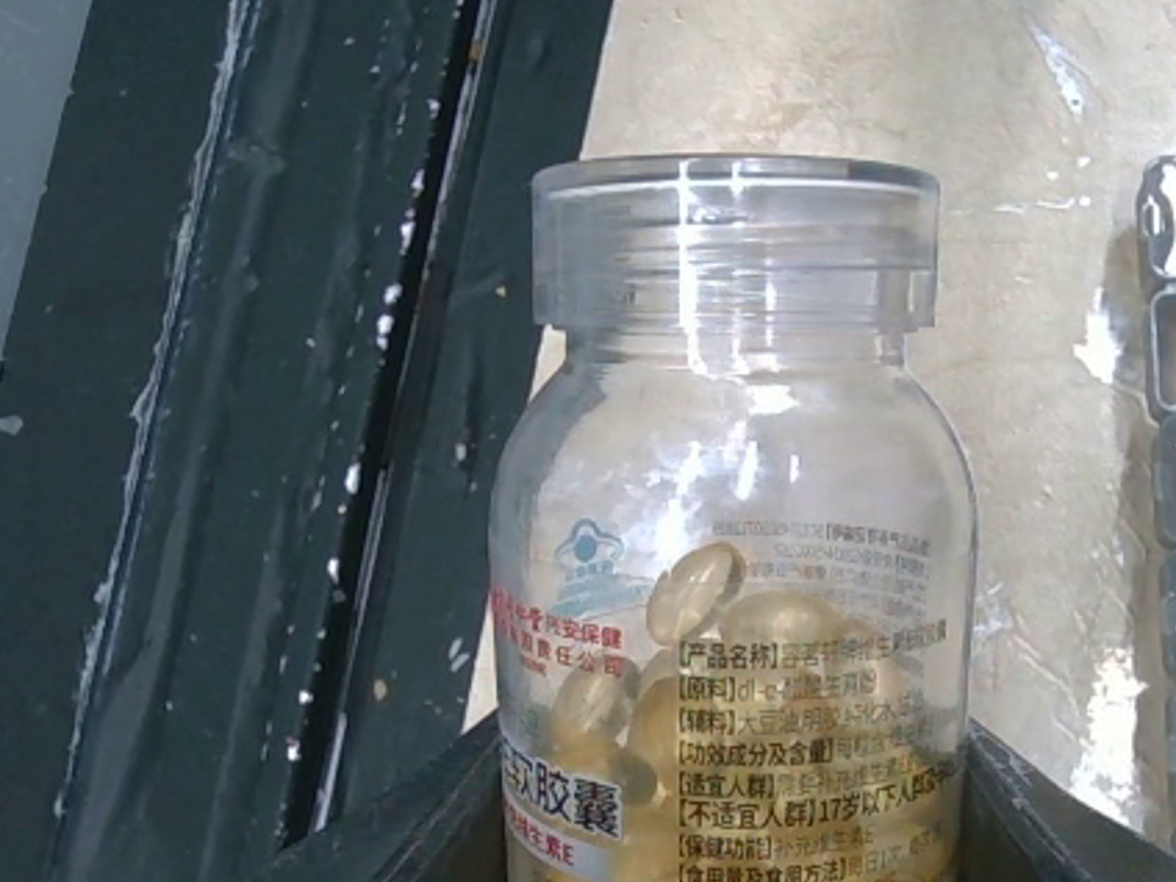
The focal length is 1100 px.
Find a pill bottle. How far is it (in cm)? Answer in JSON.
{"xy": [733, 514], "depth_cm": 9.5}
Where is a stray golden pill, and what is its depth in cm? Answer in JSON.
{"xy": [703, 583], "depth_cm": 9.5}
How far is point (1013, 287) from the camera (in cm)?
26.0
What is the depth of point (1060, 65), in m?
0.264
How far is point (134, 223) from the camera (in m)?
0.294
